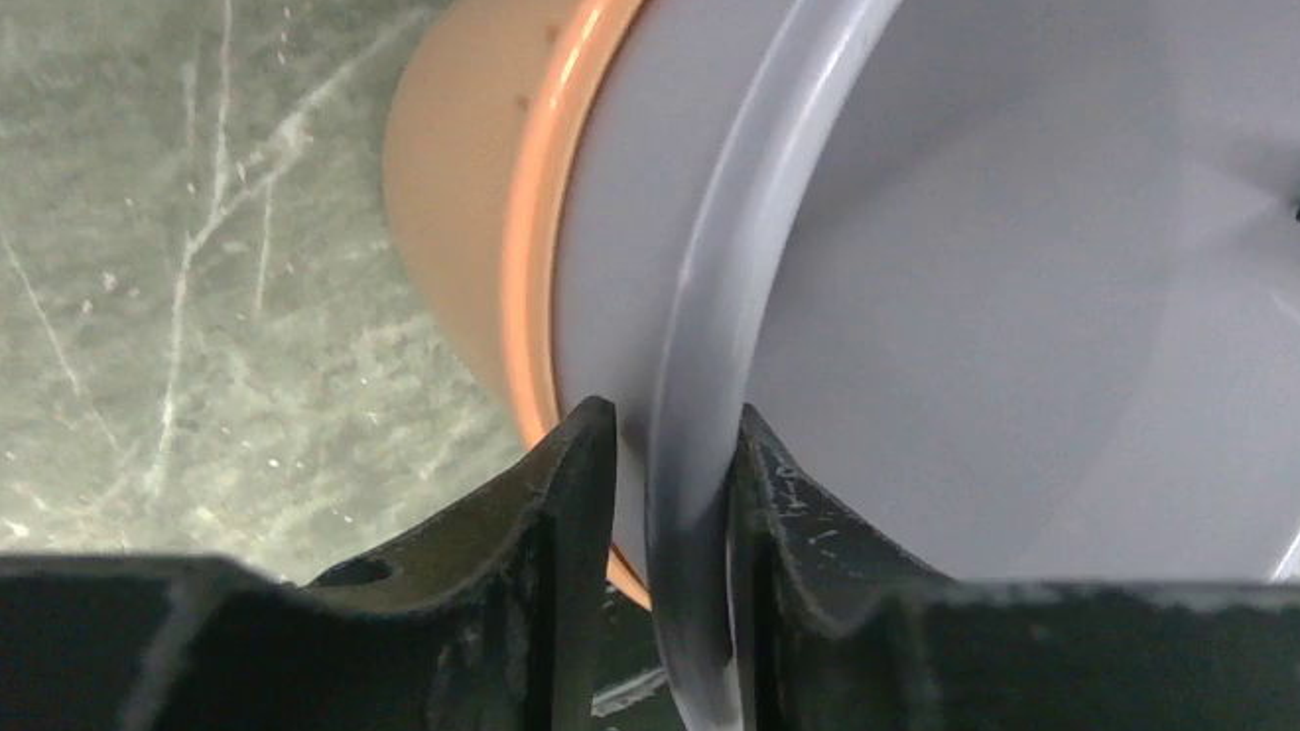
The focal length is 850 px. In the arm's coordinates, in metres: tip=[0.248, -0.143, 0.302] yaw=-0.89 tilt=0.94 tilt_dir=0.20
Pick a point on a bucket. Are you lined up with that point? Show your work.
Bucket: at (1005, 67)
Going straight down, the gripper lands at: (358, 303)
Error right in the image: about 0.141 m
Error up in the image: about 0.083 m
Image right, in the arm's axes = (cos(yaw), sin(yaw)) = (cos(-0.89), sin(-0.89)) = (0.629, -0.777)
Image up, in the arm's axes = (-sin(yaw), cos(yaw)) = (0.777, 0.629)
Move = error right * image right + error up * image up = 0.141 * (0.629, -0.777) + 0.083 * (0.777, 0.629) = (0.153, -0.057) m
Goal = tip + move = (0.248, -0.143) + (0.153, -0.057) = (0.401, -0.200) m
Length of the move = sqrt(0.153^2 + (-0.057)^2) = 0.163 m
Lined up (within 0.02 m)? 0.163 >= 0.02, so no
